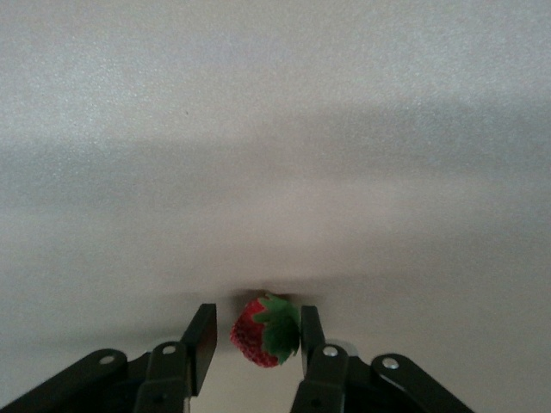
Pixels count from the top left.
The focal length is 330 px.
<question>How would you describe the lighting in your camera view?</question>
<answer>The lighting is soft and a bit dim, with brighter patches and faint shadows on the pale surface.</answer>
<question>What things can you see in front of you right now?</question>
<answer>A strawberry, black gripper fingers and a pale surface.</answer>
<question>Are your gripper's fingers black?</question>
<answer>Yes, they're black.</answer>
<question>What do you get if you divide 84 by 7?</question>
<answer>Dividing 84 by 7 gives 12.</answer>
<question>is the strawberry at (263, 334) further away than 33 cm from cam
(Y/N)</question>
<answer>N</answer>
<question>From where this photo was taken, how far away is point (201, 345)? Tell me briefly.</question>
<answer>Somewhere near 13.3 cm.</answer>
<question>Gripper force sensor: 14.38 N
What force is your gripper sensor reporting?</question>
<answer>14.38 N</answer>
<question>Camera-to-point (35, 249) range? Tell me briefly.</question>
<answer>I'd estimate 16.4 cm.</answer>
